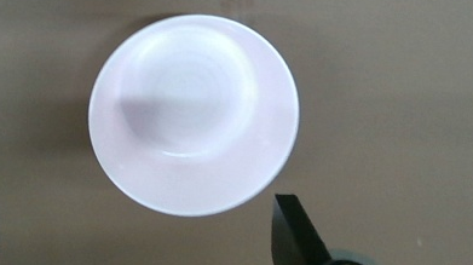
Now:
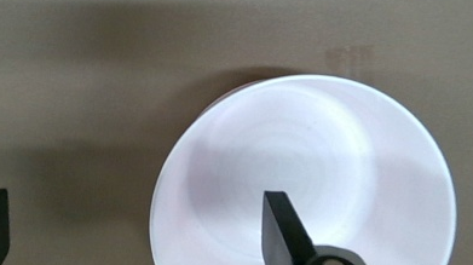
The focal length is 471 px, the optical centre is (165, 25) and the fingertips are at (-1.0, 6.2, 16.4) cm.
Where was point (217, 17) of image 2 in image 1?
out of view
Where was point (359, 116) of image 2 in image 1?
[242, 47]
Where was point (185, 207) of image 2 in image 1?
[119, 117]
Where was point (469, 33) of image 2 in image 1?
out of view
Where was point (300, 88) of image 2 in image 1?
[200, 28]
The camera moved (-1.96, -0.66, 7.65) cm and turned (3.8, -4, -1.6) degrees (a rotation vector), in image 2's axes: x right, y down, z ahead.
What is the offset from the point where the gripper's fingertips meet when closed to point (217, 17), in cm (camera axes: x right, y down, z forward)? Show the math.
Match in image 1: out of view, so can't triangulate
Estimated depth ≈ 21.6 cm
Right of the camera = (x - centre x) × depth / focal length = (217 - 165) × 21.6 / 471 = 2.4 cm
Down from the camera = (y - centre y) × depth / focal length = (17 - 25) × 21.6 / 471 = -0.4 cm
Offset = (right, down, depth) - fingertips = (2.4, -0.4, 21.6) - (-1.0, 6.2, 16.4) = (3.4, -6.6, 5.2) cm
Is that point where the fingertips would close? no
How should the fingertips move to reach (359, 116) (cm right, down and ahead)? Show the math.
Match in image 1: (242, 47)
Lens distortion: small
With the camera's turn undone = (242, 47) rotated by (-3.8, 4, 1.6) degrees = (276, 82)
Disparity in x = 276 - 359 = -83 px
Pixels from centre = 276 - 165 = 111 px
Depth = (focal length × move right - pixels from centre × move ahead) / disparity = (471 × (-1.96) - 111 × 7.65) / (-83) = (-923.16 - 849.15) / (-83) = -1772.31 / (-83) = 21.4 cm
Right of the camera = (x - centre x) × depth / focal length = (359 - 165) × 21.4 / 471 = 8.8 cm
Down from the camera = (y - centre y) × depth / focal length = (116 - 25) × 21.4 / 471 = 4.1 cm
Offset = (right, down, depth) - fingertips = (8.8, 4.1, 21.4) - (-1.0, 6.2, 16.4) = (9.8, -2.1, 5.0) cm
Is that point where the fingertips would close? no
